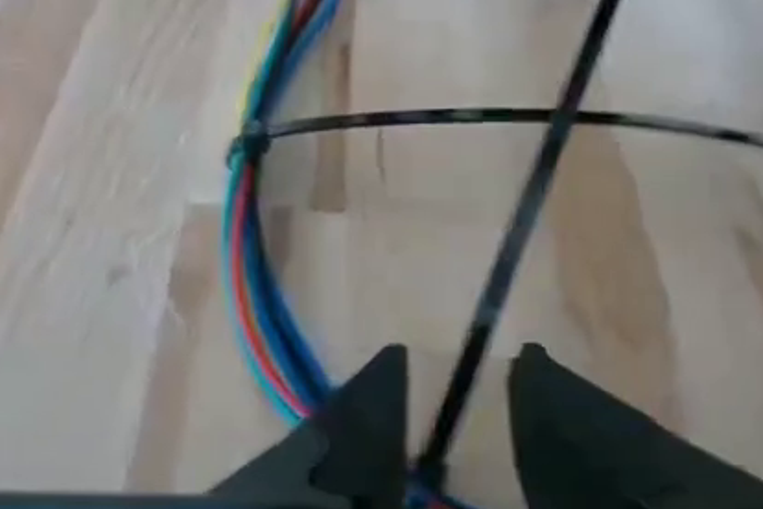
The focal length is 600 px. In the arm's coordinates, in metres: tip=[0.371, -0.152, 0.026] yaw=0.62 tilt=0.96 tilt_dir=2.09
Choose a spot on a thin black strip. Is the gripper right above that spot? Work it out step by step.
Thin black strip: at (428, 465)
Where the gripper would land: (422, 437)
Offset right in the image ≈ 0.001 m
Offset up in the image ≈ -0.007 m
Image right, in the arm's axes = (cos(yaw), sin(yaw)) = (cos(0.62), sin(0.62)) = (0.814, 0.581)
Image up, in the arm's axes = (-sin(yaw), cos(yaw)) = (-0.581, 0.814)
Move = offset right × image right + offset up × image up = 0.001 × (0.814, 0.581) + (-0.007) × (-0.581, 0.814) = (0.005, -0.005) m
Goal = tip + move = (0.371, -0.152) + (0.005, -0.005) = (0.376, -0.157) m
Length of the move = √(0.005² + (-0.005)²) = 0.007 m
Lined up (within 0.02 m)? 0.007 < 0.02, so yes
